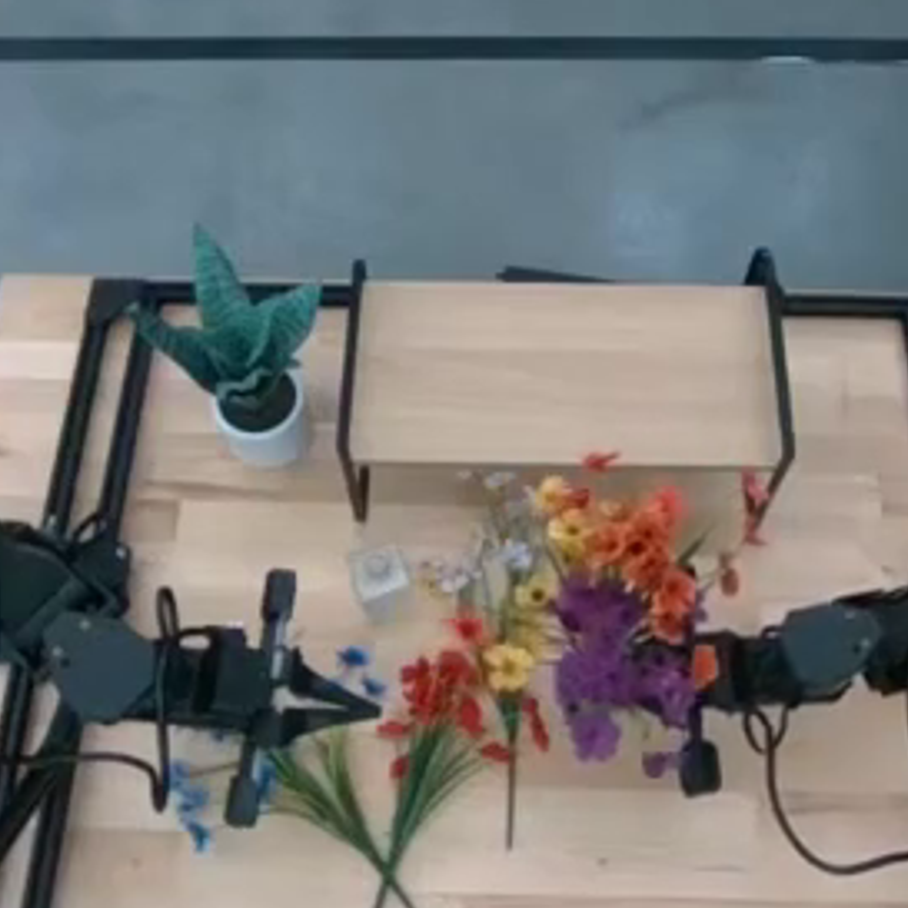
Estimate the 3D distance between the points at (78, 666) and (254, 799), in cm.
15.2
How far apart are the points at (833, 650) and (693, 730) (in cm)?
14.6
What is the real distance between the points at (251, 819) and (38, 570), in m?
0.228
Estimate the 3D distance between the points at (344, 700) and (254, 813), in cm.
9.9
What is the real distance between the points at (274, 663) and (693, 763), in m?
0.332
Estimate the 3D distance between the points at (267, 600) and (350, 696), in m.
0.093
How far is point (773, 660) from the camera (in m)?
0.847
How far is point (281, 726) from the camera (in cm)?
74.9
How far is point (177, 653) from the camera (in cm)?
75.3
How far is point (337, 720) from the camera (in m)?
0.766
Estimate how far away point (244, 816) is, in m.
0.719
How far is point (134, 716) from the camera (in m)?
0.742
